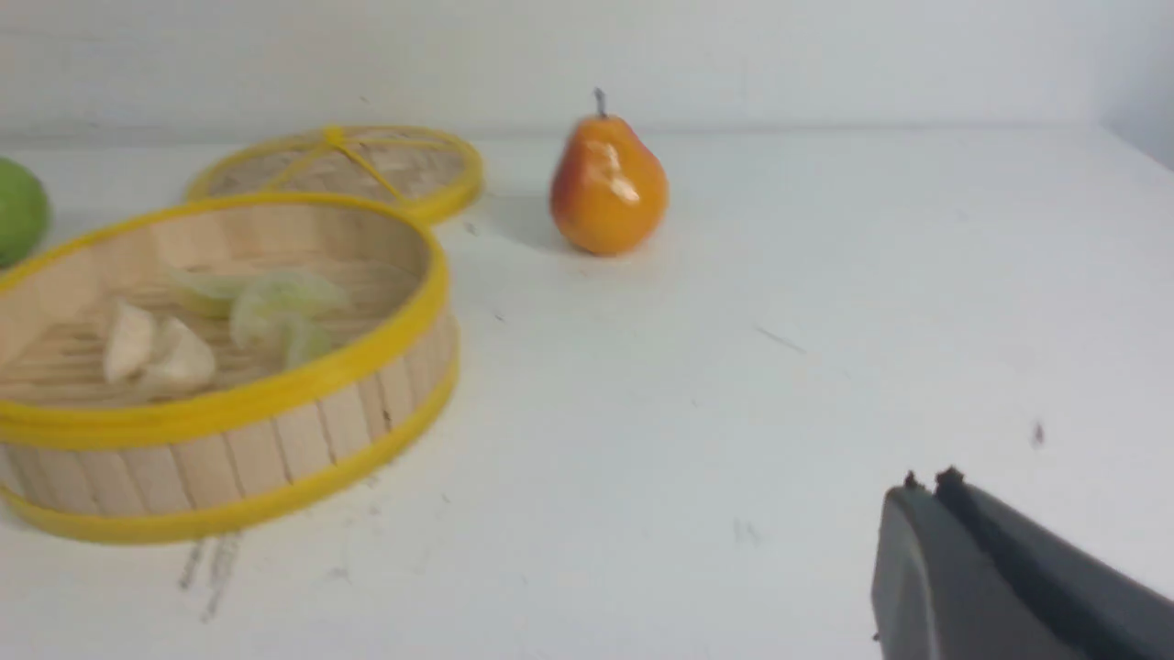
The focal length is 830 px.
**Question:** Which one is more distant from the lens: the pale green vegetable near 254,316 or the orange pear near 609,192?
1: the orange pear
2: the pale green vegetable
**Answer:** 1

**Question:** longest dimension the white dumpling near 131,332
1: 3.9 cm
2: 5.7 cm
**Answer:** 1

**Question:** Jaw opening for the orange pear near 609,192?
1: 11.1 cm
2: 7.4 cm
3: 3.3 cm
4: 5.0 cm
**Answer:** 2

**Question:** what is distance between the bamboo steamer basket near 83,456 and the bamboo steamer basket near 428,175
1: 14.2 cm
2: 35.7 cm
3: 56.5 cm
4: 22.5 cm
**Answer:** 2

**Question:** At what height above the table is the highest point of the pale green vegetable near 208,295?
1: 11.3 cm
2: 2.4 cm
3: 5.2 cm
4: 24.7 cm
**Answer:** 3

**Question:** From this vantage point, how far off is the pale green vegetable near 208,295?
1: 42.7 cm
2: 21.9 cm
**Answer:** 1

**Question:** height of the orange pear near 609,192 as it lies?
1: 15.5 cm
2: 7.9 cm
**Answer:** 2

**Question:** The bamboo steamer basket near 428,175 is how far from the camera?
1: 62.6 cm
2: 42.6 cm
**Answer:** 1

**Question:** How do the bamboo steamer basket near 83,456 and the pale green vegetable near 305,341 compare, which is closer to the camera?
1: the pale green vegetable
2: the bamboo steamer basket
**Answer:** 2

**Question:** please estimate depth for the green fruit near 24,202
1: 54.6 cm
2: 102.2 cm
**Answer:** 1

